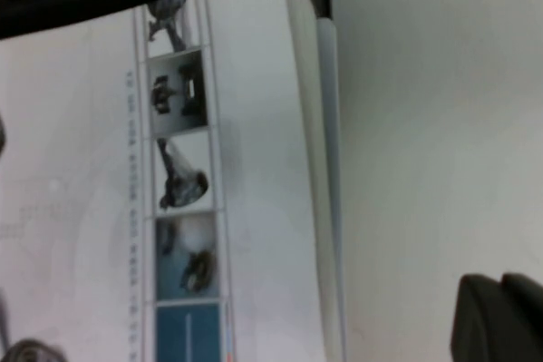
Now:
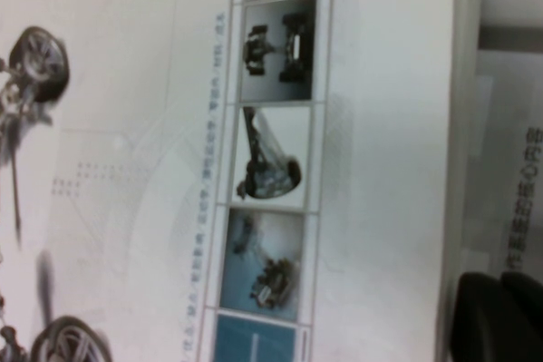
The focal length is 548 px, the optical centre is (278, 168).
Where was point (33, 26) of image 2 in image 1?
out of view
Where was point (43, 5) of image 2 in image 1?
out of view
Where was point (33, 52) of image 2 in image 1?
out of view
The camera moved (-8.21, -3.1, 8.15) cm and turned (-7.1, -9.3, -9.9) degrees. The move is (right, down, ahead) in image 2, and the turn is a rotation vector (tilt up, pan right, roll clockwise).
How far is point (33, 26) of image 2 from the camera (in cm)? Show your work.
In image 1: out of view, so can't triangulate
Depth by eye ≈ 16.8 cm
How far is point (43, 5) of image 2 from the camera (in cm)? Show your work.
In image 1: out of view, so can't triangulate
Depth by eye ≈ 16.7 cm
